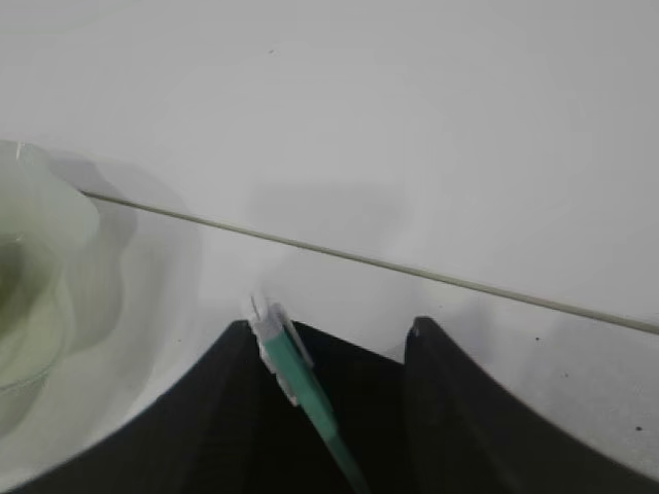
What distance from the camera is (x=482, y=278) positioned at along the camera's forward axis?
285 mm

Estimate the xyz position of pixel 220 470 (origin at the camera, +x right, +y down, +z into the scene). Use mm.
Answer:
(-18, 40, 84)

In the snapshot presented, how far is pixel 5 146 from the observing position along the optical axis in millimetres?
311

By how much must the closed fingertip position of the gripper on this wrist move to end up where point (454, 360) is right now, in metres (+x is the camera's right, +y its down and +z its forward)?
(0.024, 0.000, -0.026)

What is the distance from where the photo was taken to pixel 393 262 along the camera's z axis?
0.977ft

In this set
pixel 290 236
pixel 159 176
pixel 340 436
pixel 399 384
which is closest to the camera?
pixel 399 384

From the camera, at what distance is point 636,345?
0.836 ft

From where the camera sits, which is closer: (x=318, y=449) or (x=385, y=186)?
(x=318, y=449)

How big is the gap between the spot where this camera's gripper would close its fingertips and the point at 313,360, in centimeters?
5.5

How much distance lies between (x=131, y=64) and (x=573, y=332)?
389mm

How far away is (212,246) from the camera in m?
0.32

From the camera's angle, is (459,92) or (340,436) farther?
(459,92)

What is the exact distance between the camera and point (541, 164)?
323 mm

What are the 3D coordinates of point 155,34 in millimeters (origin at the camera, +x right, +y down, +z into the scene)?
(-155, -170, 449)

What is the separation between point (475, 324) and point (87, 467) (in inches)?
9.22

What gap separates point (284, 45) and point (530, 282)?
0.27 meters

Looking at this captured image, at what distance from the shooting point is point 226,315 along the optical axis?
0.959 feet

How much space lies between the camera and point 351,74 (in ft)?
1.29

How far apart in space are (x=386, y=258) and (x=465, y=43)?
20.0cm

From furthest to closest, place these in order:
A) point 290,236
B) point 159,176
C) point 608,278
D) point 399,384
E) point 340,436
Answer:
point 159,176 → point 290,236 → point 608,278 → point 340,436 → point 399,384

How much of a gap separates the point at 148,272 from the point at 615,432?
266 millimetres

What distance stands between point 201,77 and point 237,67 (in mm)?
30

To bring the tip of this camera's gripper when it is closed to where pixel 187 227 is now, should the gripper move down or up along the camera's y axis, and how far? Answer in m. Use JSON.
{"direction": "up", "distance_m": 0.025}

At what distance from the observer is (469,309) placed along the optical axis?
276 mm

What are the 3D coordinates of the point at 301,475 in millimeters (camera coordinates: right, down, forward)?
(-12, 97, 199)

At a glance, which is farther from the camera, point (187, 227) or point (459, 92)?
point (459, 92)

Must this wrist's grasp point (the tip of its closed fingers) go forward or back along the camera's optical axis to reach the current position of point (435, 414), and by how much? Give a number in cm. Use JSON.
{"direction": "back", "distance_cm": 2.9}
